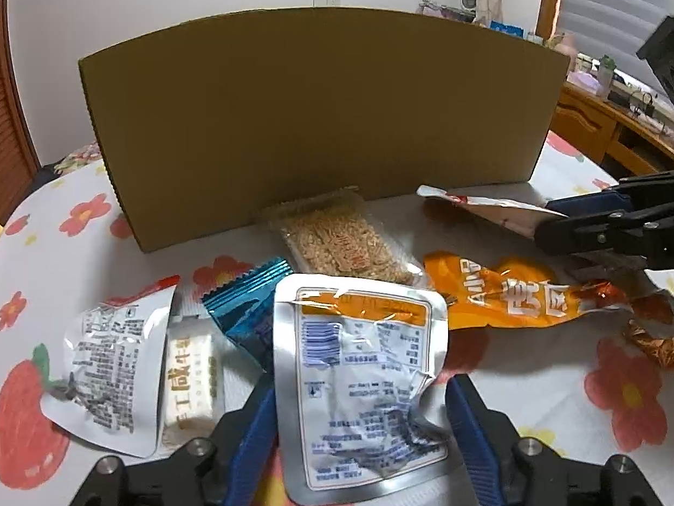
**Question:** Which direction, right or left, would you tug the nougat bar seen at (192, 380) to get it farther from the middle of the image? Return JSON.
**Answer:** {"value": "left"}

**Question:** Suppose someone mistakenly exchanged the positions of the nougat bar seen at (192, 380) and the silver foil pouch. Would the silver foil pouch end up on the right or left of the nougat bar seen at (192, 380) from this camera's view? Return JSON.
**Answer:** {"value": "left"}

**Question:** A caption banner slides in from one edge of the photo. From which edge, bottom or top, must it come to cover the grain bar seen at (344, 245) before the silver foil pouch? Return JSON.
**Answer:** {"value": "top"}

**Question:** If the silver foil pouch slides right in the image, does the sideways gap between it and the blue wrapper get smaller? Return JSON.
**Answer:** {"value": "no"}

**Question:** If a vertical line is drawn on the image halfway between the blue wrapper and the orange packet seen at (523, 294), is the blue wrapper to its left or right? Return JSON.
**Answer:** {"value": "left"}

